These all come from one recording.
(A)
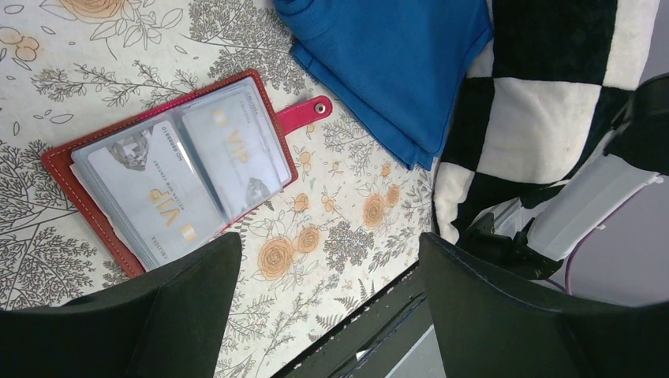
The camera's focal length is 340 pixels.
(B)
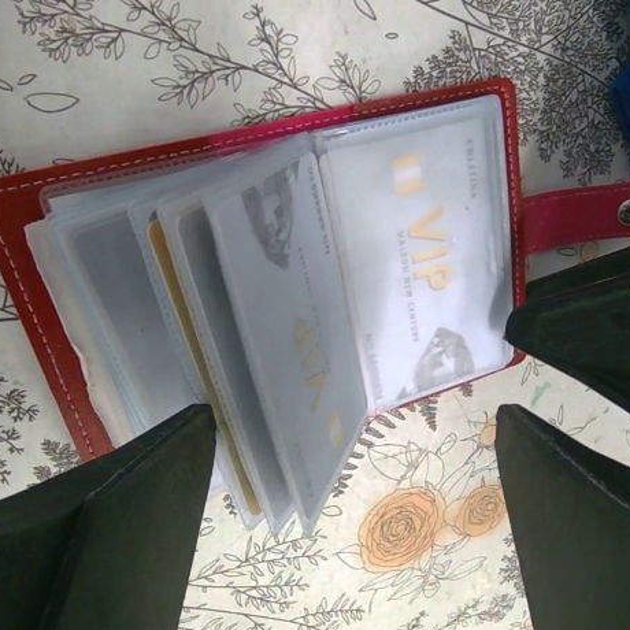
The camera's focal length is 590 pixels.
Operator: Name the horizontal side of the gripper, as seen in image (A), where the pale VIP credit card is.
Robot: left
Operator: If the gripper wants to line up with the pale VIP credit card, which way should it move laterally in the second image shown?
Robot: right
